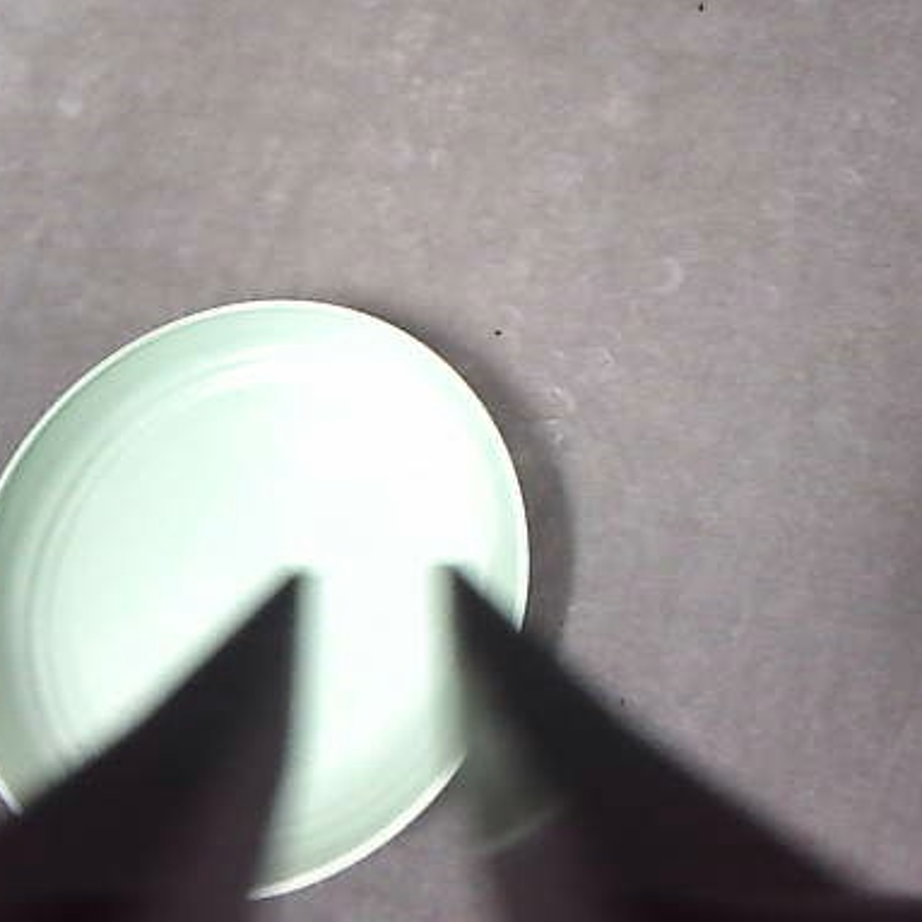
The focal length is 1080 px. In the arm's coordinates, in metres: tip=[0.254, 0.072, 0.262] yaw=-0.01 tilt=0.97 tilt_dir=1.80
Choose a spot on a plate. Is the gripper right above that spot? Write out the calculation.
Plate: pixel (229, 465)
Where the gripper would land: (624, 860)
Gap right in the image ≈ -0.128 m
Gap up in the image ≈ 0.135 m
Image right, in the arm's axes = (cos(yaw), sin(yaw)) = (cos(-0.01), sin(-0.01)) = (1.000, -0.010)
Image up, in the arm's axes = (-sin(yaw), cos(yaw)) = (0.010, 1.000)
Move = gap right × image right + gap up × image up = -0.128 × (1.000, -0.010) + 0.135 × (0.010, 1.000) = (-0.127, 0.136) m
Target = tip + move = (0.254, 0.072) + (-0.127, 0.136) = (0.127, 0.208) m
Distance to move = √((-0.127)² + 0.136²) = 0.186 m
Lined up (within 0.02 m)? 0.186 ≥ 0.02, so no
